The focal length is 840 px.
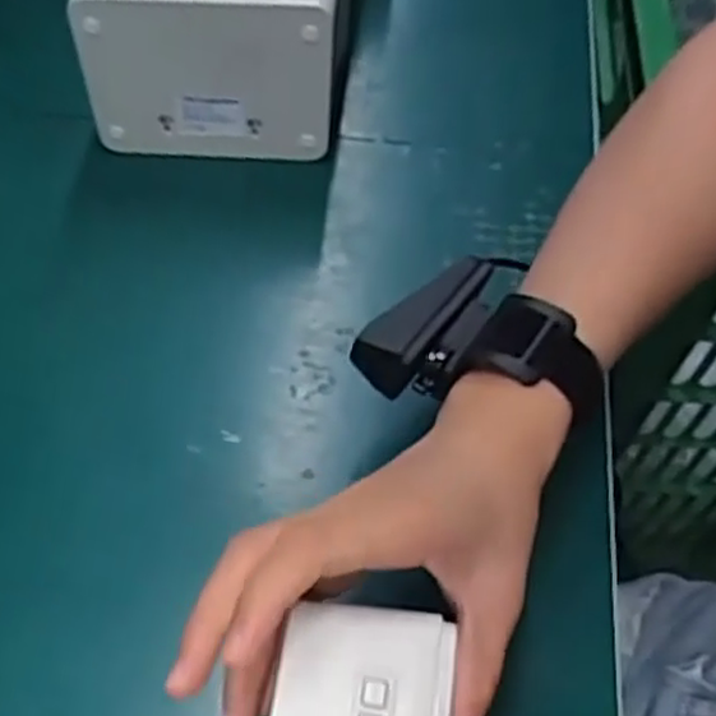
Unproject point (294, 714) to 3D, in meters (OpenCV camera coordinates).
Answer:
(-0.019, 0.107, 0.242)

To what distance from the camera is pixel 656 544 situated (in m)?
0.736

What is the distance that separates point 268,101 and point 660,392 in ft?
0.954

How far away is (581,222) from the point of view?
1.282ft

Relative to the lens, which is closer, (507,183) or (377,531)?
(377,531)

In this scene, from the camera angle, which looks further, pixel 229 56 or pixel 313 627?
pixel 229 56

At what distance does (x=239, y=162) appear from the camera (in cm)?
53.5

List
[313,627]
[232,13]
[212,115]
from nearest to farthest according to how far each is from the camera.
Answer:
[313,627] → [232,13] → [212,115]

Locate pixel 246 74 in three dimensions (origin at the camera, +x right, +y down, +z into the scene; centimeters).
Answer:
(-6.3, -15.3, 48.4)

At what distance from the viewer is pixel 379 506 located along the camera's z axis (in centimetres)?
27.2

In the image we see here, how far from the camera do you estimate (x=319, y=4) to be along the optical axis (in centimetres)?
45.2

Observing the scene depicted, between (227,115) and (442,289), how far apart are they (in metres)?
0.200

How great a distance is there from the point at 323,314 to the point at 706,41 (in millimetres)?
207

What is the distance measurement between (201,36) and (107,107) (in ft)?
0.248

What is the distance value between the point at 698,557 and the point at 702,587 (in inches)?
9.25

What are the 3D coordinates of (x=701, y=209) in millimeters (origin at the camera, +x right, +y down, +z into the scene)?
(140, -59, 383)

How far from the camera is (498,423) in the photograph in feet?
1.084

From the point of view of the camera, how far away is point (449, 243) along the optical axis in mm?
503

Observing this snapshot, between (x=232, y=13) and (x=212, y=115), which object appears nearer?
(x=232, y=13)

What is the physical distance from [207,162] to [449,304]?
22.8 cm

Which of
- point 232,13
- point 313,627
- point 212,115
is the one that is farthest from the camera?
point 212,115

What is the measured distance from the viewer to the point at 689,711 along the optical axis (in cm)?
40.9

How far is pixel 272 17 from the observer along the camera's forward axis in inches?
17.91
